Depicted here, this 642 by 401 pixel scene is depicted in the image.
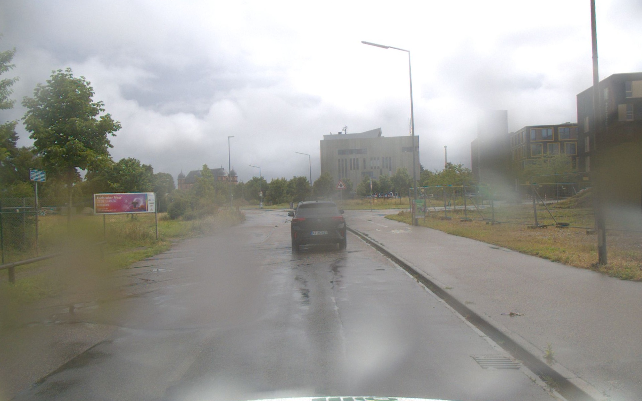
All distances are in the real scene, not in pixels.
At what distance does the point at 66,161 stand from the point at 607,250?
67.5 feet

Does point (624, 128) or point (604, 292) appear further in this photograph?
point (624, 128)

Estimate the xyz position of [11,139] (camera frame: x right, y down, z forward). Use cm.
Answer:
(-921, -162, 1582)

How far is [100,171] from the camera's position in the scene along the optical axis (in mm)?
23800

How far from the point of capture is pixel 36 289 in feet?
32.1

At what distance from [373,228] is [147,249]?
433 inches

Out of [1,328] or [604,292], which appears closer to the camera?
[604,292]

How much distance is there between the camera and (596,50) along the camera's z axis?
1002 cm

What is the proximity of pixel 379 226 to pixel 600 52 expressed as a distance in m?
18.2

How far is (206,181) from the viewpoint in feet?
184

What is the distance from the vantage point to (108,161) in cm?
2465

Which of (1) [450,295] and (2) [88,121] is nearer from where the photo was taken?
(1) [450,295]

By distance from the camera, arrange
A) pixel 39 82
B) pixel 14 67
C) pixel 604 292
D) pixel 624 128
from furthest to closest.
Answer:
pixel 624 128 → pixel 39 82 → pixel 14 67 → pixel 604 292

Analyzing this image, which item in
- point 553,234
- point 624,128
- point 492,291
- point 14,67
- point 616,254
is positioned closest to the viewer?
point 492,291

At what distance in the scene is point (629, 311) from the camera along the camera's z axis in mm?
6604

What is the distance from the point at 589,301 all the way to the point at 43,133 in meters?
20.8

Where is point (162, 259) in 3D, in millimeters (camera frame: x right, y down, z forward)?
(-4908, 1789, 16163)

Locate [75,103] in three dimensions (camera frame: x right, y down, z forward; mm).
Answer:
(-10416, -3699, 22373)

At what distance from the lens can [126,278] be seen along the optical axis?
1187cm

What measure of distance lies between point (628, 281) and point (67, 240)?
19.8 metres

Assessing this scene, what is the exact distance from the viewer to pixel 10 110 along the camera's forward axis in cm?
1532

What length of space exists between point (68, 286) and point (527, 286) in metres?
8.80

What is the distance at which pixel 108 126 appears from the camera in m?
22.8
